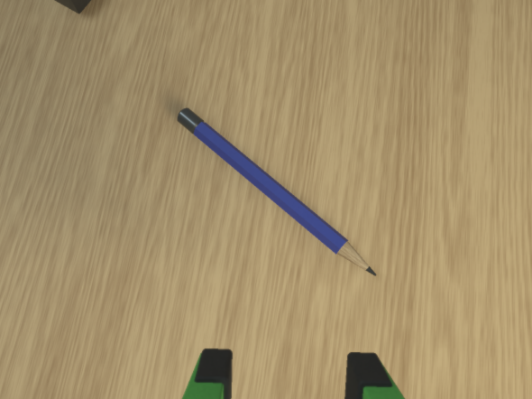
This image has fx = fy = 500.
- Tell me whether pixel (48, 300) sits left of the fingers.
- yes
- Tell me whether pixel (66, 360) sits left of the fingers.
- yes
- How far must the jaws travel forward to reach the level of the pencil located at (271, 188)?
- Around 8.6 cm to go.
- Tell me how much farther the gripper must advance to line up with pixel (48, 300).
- It's 7.7 cm.
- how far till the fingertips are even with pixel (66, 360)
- Roughly 6.5 cm.
